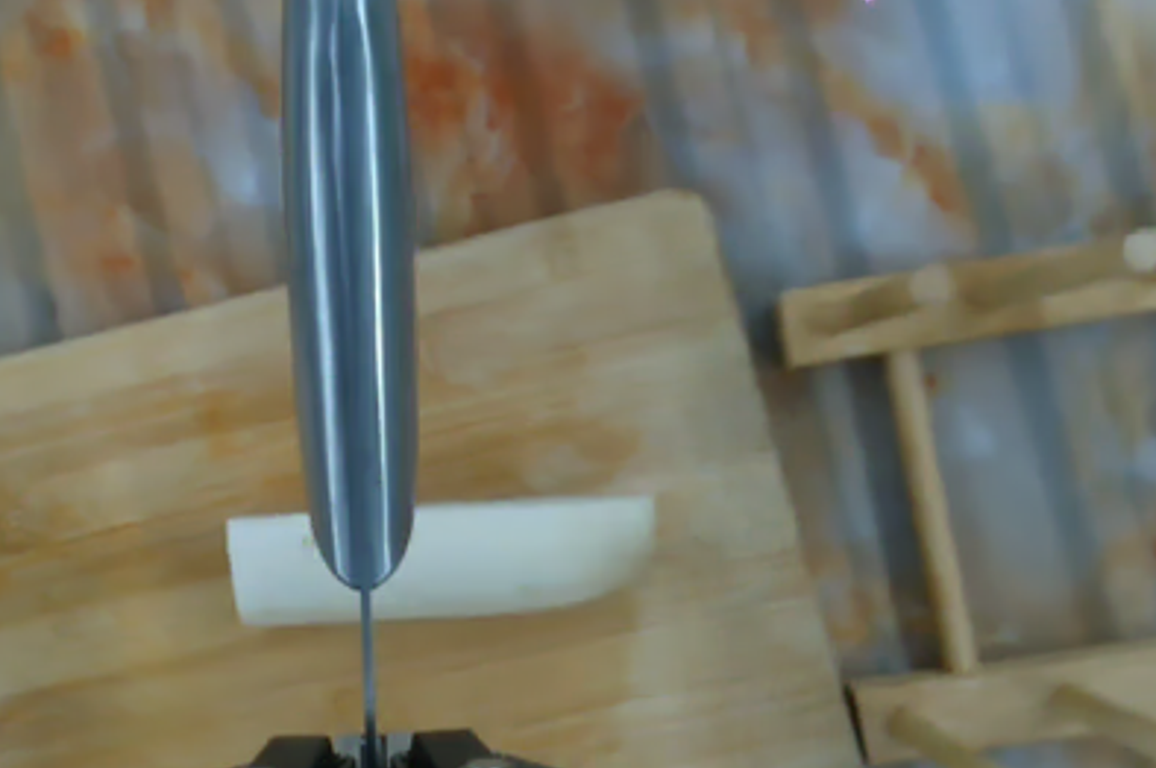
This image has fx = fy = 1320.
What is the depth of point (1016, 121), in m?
0.385
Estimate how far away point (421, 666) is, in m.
0.377
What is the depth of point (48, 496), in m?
0.392
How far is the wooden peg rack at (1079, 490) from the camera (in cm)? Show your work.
Real size ~ 12.2 cm
Edge pixels: (1043, 254), (1118, 744)
Apparent size = sqrt((1118 - 1043)**2 + (744 - 254)**2) = 496 px
Depth = focal length * real size / apparent size = 1320 * 12.2 / 496 = 32.5 cm
